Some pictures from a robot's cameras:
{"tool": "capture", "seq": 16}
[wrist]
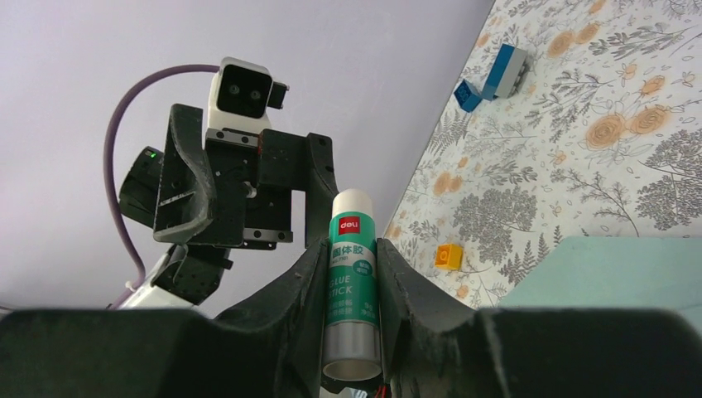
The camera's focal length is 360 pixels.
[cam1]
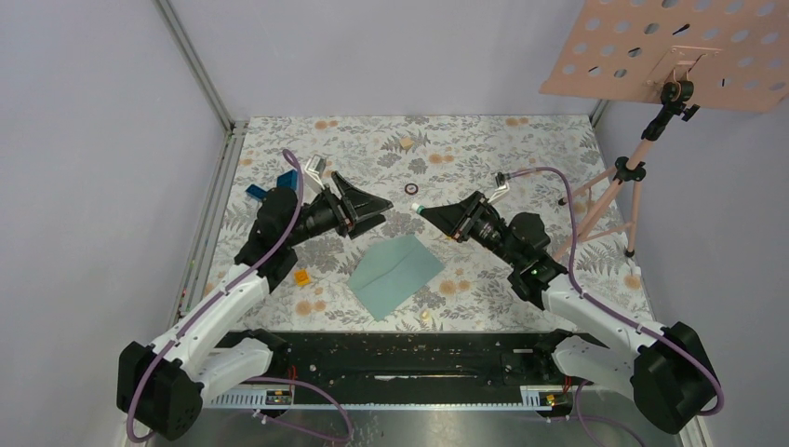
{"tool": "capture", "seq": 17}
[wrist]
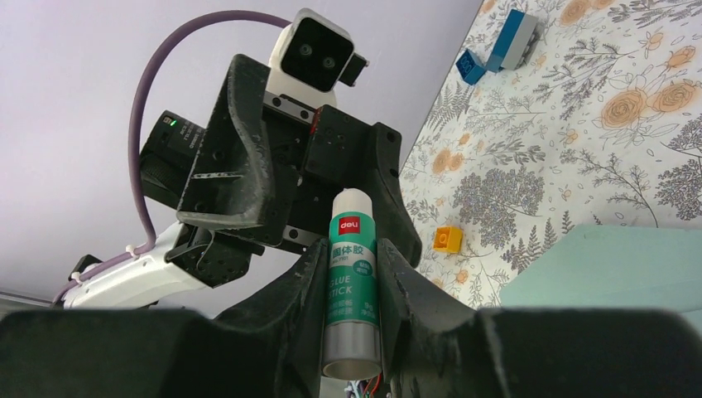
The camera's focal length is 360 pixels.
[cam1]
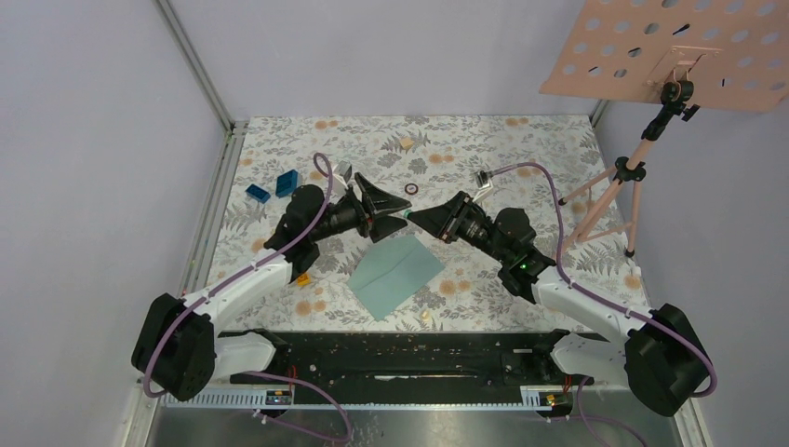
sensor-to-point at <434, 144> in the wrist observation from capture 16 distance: 707 millimeters
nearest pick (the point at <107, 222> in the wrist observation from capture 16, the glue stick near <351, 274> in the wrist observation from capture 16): The glue stick near <351, 274> in the wrist observation from capture 16
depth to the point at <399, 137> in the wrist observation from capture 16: 813 millimeters
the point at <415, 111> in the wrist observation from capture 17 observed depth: 782 millimeters
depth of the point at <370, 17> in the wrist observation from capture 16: 738 millimeters
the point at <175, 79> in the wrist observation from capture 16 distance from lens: 667 millimeters
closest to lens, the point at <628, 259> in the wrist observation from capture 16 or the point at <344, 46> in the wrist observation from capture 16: The point at <628, 259> in the wrist observation from capture 16
